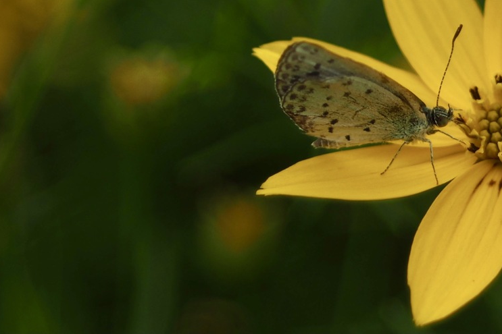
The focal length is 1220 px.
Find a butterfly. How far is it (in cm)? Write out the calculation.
Position in the image: (353, 100)
Edges: (275, 75), (462, 142)
Apparent size = √((462 - 275)² + (142 - 75)²) = 199 px
Real size ≈ 1.7 cm
Depth = focal length · real size / apparent size = 1220 · 1.7 / 199 = 10.4 cm
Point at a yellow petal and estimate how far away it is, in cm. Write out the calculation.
Position in the image: (366, 173)
Edges: (263, 185), (472, 162)
Apparent size = √((472 - 263)² + (185 - 162)²) = 210 px
Real size ≈ 1.8 cm
Depth = focal length · real size / apparent size = 1220 · 1.8 / 210 = 10.5 cm
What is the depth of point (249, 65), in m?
0.14
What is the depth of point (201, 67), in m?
0.13
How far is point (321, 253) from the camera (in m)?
0.14
